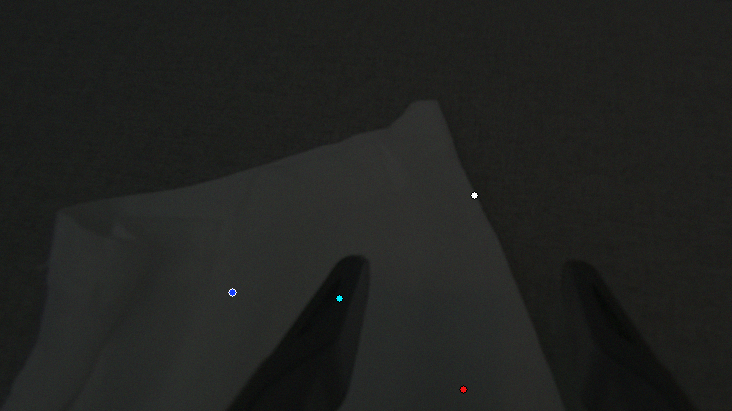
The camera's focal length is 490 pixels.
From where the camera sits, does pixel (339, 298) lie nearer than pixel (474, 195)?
Yep
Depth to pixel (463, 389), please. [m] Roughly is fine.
Somewhere near 0.12 m.
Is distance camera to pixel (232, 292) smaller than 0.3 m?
Yep
